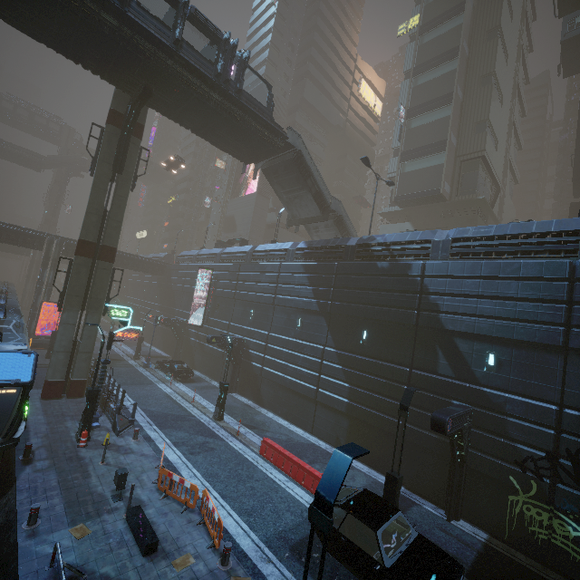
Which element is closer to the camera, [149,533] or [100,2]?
[149,533]

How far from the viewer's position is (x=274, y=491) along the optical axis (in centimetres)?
1270

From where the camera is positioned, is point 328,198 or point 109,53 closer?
point 109,53

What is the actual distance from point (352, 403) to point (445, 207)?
29.4m

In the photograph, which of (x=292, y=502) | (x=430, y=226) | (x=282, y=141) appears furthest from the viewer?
(x=430, y=226)

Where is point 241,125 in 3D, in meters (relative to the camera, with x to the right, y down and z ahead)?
(-3.40, -11.54, 20.34)

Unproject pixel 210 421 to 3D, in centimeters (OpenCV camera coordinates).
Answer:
(-516, 858, 1888)

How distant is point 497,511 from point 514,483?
60.4 inches

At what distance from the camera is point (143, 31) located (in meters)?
15.1

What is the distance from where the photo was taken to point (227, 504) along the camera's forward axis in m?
11.4

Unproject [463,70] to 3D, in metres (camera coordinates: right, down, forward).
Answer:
(21.13, -26.76, 35.31)

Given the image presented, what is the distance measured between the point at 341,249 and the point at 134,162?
15.9 m

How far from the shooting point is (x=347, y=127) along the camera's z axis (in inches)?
2366

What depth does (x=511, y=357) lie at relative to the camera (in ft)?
42.4

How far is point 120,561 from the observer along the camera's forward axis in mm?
8273

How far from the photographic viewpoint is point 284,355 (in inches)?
886

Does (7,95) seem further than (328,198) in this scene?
Yes

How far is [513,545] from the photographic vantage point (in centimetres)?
1190

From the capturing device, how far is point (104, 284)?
19625mm

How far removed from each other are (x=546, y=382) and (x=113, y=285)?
230 feet

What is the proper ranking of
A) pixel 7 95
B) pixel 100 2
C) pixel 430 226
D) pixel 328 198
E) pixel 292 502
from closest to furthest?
pixel 292 502 → pixel 100 2 → pixel 328 198 → pixel 430 226 → pixel 7 95

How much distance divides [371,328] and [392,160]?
33049 millimetres

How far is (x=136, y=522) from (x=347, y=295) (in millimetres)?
15109
